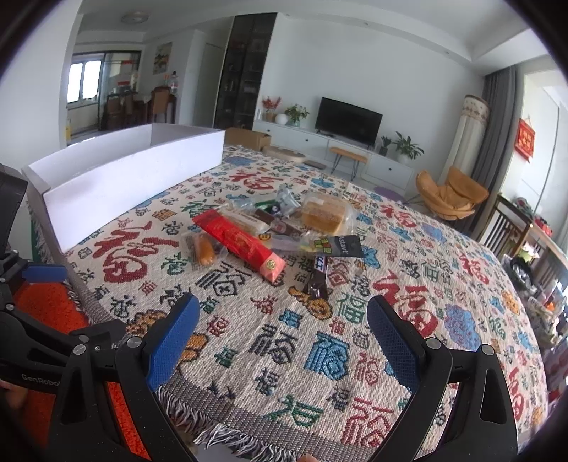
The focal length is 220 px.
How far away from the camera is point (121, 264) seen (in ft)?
0.757

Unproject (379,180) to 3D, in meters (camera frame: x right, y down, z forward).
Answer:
(1.300, -0.721, 2.618)

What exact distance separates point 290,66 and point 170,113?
2.554 meters

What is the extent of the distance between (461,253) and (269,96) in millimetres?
3312

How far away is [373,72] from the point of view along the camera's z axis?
2.180 meters

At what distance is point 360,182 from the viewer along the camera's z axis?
2.599m

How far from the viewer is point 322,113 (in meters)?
2.704

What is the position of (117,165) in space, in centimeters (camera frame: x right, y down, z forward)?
(-26.1, -11.2, 26.5)

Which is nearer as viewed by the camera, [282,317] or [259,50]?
[282,317]

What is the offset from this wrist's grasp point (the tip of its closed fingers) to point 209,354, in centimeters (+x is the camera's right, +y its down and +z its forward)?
(-6.7, 7.3, 4.3)

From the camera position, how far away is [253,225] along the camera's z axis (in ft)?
1.108

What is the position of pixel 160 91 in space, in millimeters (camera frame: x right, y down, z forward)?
(-2265, -2712, 3009)

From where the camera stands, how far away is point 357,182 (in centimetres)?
257.7

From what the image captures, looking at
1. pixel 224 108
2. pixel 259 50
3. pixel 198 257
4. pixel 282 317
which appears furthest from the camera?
pixel 224 108

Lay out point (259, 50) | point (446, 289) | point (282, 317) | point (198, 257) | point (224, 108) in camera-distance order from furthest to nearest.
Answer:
point (224, 108) > point (259, 50) > point (446, 289) > point (198, 257) > point (282, 317)

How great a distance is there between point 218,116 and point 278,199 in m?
3.591

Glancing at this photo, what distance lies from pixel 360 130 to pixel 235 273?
2979 mm

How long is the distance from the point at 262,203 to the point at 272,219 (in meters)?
0.051

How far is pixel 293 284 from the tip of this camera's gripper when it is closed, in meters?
0.144

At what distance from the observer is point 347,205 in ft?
1.308

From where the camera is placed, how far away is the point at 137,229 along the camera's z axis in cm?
29.5

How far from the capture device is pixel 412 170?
2404 mm

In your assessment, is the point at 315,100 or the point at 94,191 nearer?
the point at 94,191

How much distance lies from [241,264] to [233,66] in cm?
372.1

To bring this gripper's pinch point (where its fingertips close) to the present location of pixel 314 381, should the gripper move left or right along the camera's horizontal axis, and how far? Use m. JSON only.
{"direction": "right", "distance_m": 0.030}

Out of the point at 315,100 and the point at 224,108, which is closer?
the point at 315,100

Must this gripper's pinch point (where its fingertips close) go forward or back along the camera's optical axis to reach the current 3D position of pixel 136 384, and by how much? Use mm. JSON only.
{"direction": "back", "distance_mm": 85}
